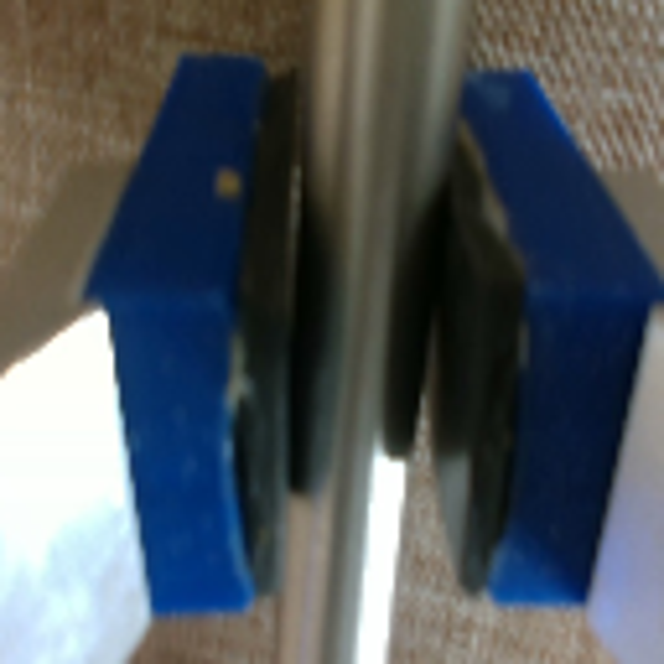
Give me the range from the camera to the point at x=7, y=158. 27.8 centimetres, roughly.
